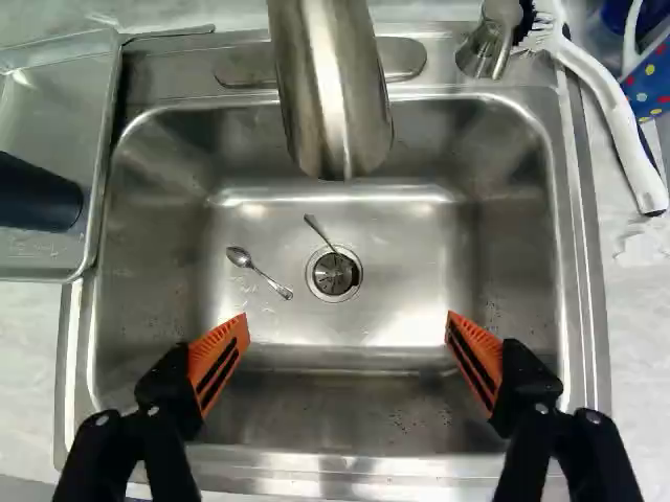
Q: Would the drain near (x=333, y=276) need a longer hook than the faucet near (x=338, y=126) to pull it in to the camera?
A: yes
Q: If y grows downward from the top of the photo, does the faucet near (x=338, y=126) have a bigger y than the drain near (x=333, y=276)?
A: no
Q: Using a camera frame where z increases straight out from the lens, is the z value of the drain near (x=333, y=276) larger than that of the faucet near (x=338, y=126)?
A: yes
